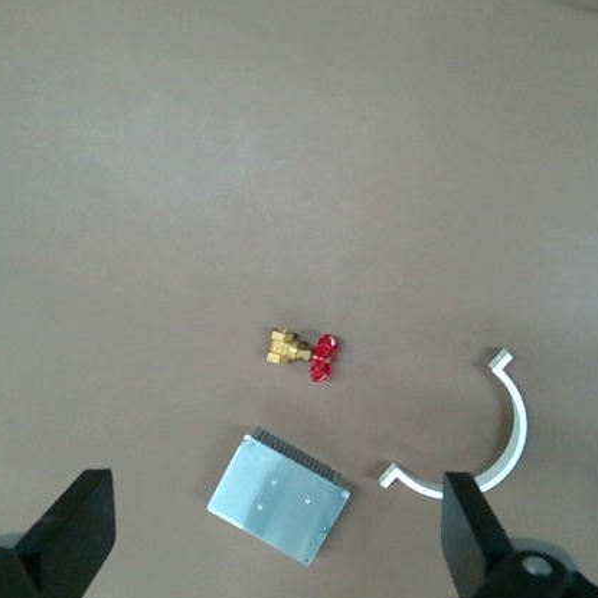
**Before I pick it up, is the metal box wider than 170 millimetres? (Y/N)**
N

